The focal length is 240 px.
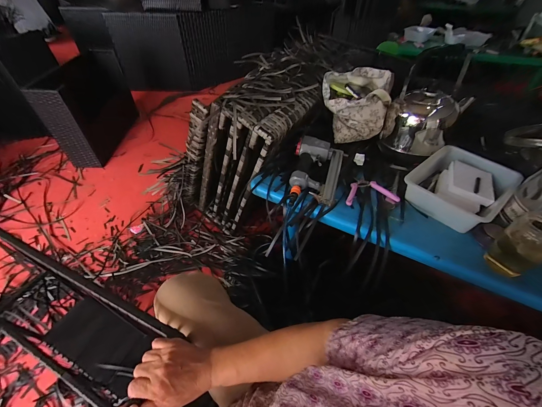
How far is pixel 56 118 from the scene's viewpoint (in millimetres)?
1347

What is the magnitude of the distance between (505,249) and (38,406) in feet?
4.549

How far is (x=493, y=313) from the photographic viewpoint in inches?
29.66

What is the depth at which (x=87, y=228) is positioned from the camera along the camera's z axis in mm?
1259

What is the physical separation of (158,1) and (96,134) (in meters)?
1.450

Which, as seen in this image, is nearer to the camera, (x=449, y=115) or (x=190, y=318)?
(x=190, y=318)

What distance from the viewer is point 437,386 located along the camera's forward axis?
0.167 m

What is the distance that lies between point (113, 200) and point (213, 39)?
1925mm

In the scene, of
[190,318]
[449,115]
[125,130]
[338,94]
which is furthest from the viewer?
[125,130]

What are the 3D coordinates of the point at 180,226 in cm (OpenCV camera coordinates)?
(-45.9, 11.7, 121.7)

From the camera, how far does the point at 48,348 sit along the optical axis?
2.791 ft

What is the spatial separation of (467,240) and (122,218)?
146.9cm

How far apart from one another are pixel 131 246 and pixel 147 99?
1.645 m

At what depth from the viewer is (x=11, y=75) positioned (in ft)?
5.130

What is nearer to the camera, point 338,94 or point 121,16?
point 338,94

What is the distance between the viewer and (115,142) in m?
1.757

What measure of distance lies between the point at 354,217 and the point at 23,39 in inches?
90.73

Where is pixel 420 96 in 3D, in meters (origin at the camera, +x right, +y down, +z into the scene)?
(0.464, -0.331, 0.744)

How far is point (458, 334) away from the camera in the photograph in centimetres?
17.8

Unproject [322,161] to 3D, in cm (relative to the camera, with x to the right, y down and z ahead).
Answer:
(16.5, -13.2, 76.6)

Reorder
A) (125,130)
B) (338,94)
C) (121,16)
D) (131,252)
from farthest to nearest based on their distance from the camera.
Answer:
(121,16) → (125,130) → (131,252) → (338,94)

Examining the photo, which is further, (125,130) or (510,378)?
(125,130)

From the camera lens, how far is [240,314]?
514 millimetres
